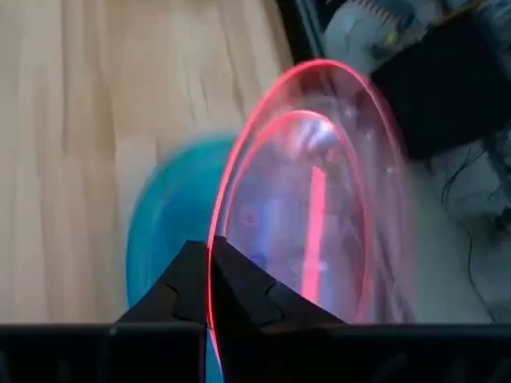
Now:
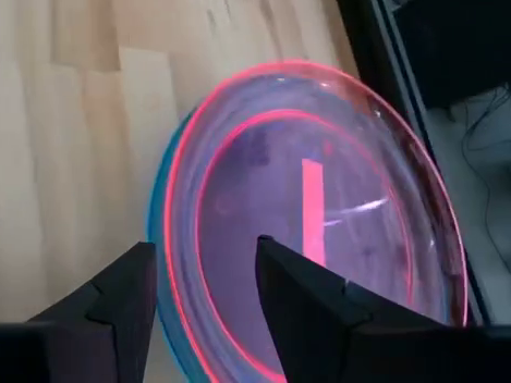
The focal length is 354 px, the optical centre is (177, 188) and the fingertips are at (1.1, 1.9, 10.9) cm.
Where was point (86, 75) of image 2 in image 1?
[87, 163]
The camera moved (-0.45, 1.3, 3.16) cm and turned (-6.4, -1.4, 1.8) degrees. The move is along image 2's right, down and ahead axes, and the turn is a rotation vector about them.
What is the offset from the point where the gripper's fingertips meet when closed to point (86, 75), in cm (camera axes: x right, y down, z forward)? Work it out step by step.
Same point in image 1: (87, 163)
Lens distortion: small
Corrected for the turn = (87, 163) rotated by (6.4, 1.4, -1.8) degrees = (94, 126)
Parallax in y = 126 - 75 = 51 px
Pixels from centre = 126 - 188 = -62 px
Depth = (focal length * move down - pixels from centre * move ahead) / parallax = (354 * 1.3 - (-62) * 3.16) / 51 = (460.2 - (-195.92)) / 51 = 656.12 / 51 = 12.9 cm
Right of the camera = (x - centre x) * depth / focal length = (86 - 177) * 12.9 / 354 = -3.3 cm
Down from the camera = (y - centre y) * depth / focal length = (75 - 188) * 12.9 / 354 = -4.1 cm
Offset = (right, down, depth) - fingertips = (-3.3, -4.1, 12.9) - (1.1, 1.9, 10.9) = (-4.4, -6.0, 2.0) cm
Between the fingers? no
